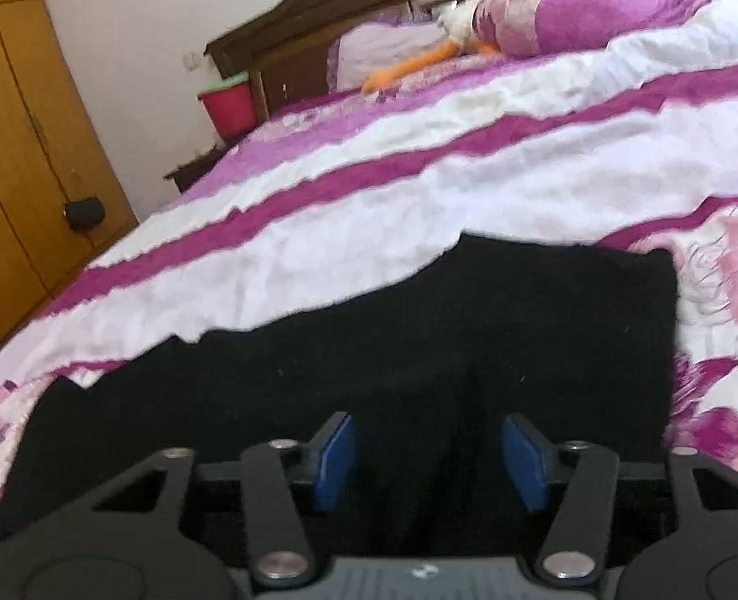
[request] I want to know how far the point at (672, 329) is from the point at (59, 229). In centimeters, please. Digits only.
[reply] 260
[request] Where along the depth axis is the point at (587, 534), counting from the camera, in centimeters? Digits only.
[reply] 6
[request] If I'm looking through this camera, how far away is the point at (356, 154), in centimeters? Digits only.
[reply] 70
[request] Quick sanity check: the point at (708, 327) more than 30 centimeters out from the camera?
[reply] no
